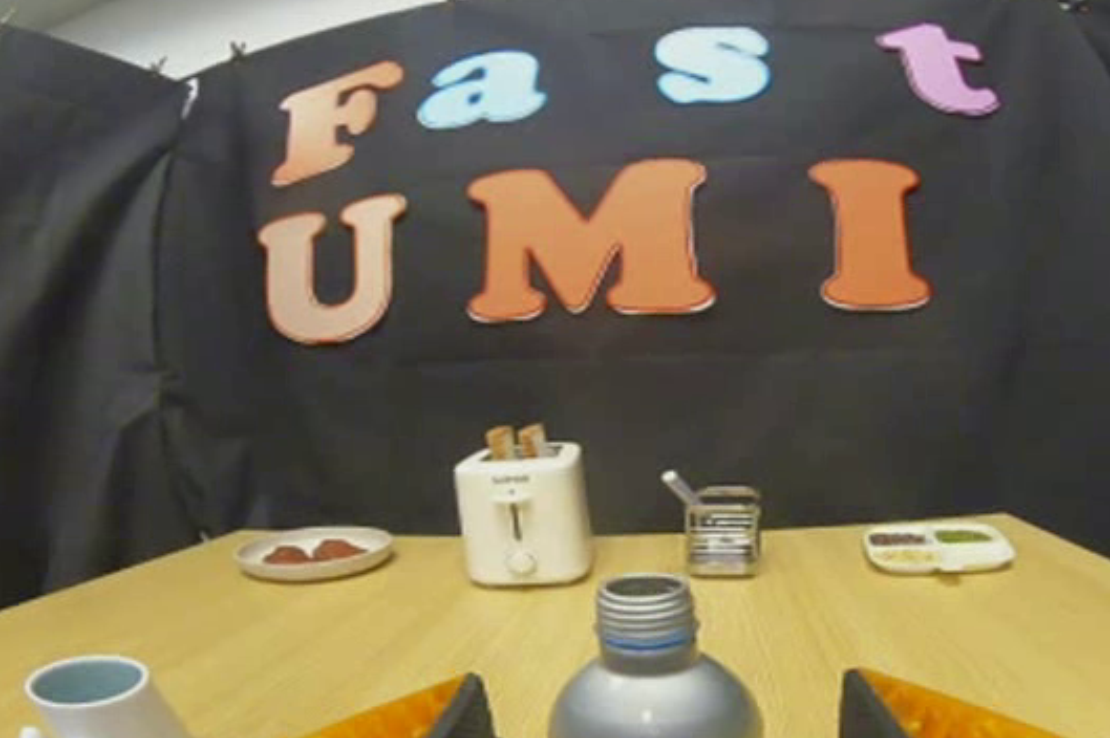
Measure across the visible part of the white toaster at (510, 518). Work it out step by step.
Physical size ≈ 13.6 cm
Edge pixels: (462, 525), (587, 508)
Apparent size = √((587 − 462)² + (525 − 508)²) = 126 px
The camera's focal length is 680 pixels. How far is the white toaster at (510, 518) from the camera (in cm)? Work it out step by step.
Depth = focal length × physical size / apparent size = 680 × 13.6 / 126 = 73.4 cm
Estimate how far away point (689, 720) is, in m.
0.185
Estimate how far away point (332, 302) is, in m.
0.998
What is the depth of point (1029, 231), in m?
0.859
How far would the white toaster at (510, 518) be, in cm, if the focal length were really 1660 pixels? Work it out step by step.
Depth = focal length × physical size / apparent size = 1660 × 13.6 / 126 = 179.2 cm
